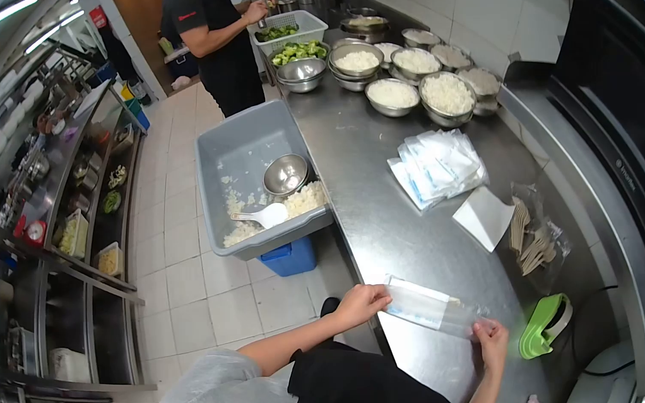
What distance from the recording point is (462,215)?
0.573 m

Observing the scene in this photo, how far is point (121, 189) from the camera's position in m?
1.646

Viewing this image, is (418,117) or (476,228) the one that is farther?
(418,117)

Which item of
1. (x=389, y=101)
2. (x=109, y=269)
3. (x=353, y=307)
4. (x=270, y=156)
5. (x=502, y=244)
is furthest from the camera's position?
(x=109, y=269)

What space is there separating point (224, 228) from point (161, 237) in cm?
110.8

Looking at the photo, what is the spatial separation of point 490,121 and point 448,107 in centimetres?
33.0

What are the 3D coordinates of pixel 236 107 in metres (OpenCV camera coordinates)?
(-0.450, -0.514, 1.295)

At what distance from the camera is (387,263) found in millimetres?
537

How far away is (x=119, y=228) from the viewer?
1505 mm

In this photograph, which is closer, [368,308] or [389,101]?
[368,308]

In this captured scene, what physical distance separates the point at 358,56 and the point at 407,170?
0.456 meters

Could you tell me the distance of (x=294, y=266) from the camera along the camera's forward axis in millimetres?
1238

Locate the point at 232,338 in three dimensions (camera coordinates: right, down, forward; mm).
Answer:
(-484, 725, 1212)

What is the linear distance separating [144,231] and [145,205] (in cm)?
25.5

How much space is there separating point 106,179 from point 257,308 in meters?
1.688

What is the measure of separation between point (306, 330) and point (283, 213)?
463mm

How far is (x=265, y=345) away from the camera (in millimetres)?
373

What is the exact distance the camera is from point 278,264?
121.0 centimetres

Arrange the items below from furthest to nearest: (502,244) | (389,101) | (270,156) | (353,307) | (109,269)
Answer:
(109,269)
(270,156)
(389,101)
(502,244)
(353,307)

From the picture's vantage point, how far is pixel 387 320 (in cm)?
47.5

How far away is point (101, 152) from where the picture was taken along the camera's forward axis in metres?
1.498

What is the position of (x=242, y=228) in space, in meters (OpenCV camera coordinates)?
(-0.285, 0.092, 0.903)

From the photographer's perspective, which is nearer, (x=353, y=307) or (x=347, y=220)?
(x=353, y=307)
